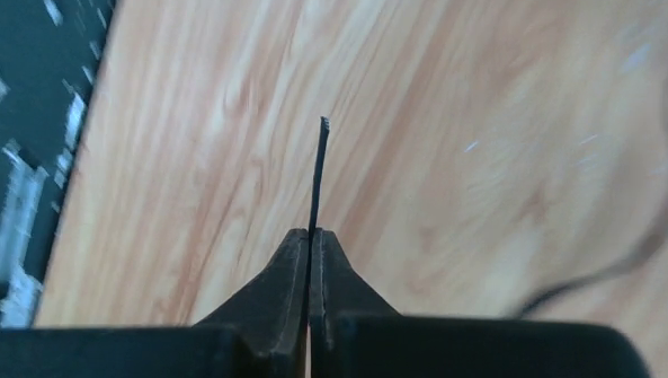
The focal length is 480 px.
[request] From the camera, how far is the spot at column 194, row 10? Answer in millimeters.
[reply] 193
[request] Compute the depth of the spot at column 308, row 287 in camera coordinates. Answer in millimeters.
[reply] 98
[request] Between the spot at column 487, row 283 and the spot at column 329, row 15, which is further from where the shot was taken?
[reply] spot at column 487, row 283
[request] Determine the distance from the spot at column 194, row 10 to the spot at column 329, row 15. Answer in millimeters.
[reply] 55
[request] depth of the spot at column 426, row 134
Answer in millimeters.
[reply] 217
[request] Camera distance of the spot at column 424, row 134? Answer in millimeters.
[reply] 217
